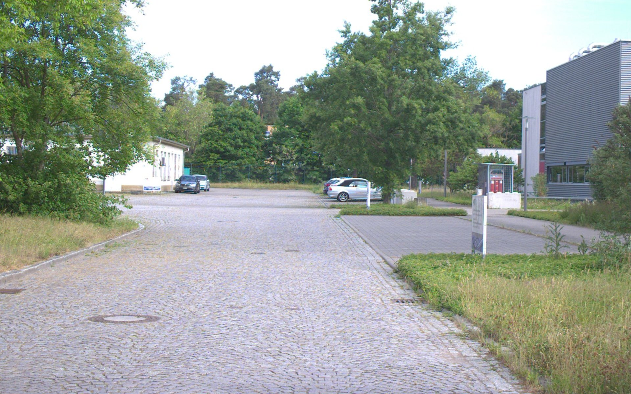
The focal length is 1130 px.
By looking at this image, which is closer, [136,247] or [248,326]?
[248,326]

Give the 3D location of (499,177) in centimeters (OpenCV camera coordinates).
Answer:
(962, -83, 5827)

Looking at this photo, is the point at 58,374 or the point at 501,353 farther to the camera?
the point at 501,353

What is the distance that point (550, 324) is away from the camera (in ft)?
35.0

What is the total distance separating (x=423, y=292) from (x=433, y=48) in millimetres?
40820

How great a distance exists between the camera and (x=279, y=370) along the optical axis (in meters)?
9.25

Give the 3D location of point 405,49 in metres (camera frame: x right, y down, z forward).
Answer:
(4.74, -7.38, 58.06)

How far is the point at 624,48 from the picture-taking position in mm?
58896

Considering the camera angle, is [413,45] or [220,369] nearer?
[220,369]

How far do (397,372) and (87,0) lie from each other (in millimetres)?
13538

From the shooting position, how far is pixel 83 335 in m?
11.3

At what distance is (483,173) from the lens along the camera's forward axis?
7015 cm

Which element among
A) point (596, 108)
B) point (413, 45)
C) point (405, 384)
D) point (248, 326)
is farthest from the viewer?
point (596, 108)

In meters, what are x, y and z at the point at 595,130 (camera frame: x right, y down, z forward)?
(16.14, -3.58, 64.42)

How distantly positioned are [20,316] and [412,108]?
4215 centimetres

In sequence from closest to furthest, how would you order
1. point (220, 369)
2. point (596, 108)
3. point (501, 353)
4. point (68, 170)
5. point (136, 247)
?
point (220, 369) < point (501, 353) < point (136, 247) < point (68, 170) < point (596, 108)

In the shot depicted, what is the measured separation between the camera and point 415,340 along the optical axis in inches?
441

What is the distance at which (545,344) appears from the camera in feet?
30.7

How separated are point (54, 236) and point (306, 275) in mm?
6020

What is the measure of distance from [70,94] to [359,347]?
67.5ft

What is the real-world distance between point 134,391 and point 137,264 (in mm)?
12271

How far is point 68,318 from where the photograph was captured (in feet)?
41.2

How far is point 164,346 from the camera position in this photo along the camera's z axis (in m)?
10.4
